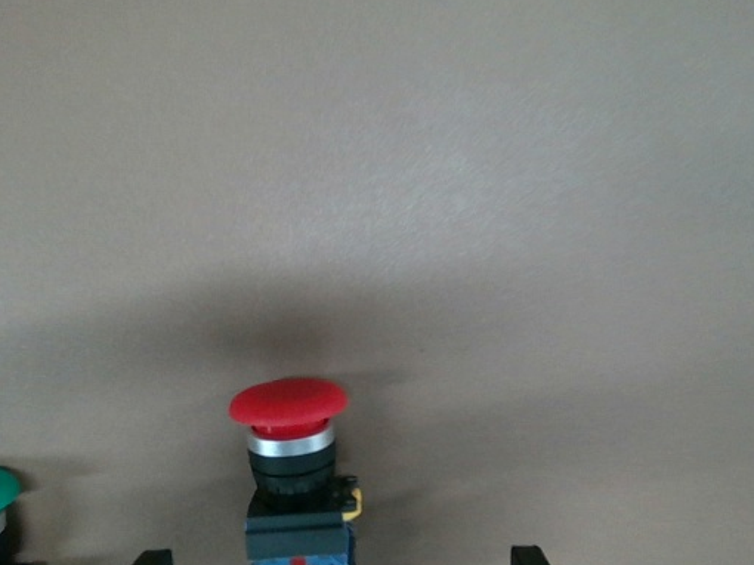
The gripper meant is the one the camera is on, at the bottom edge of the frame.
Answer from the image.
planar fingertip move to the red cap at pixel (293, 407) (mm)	18 to the left, 37 up
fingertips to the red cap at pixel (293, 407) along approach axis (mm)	32
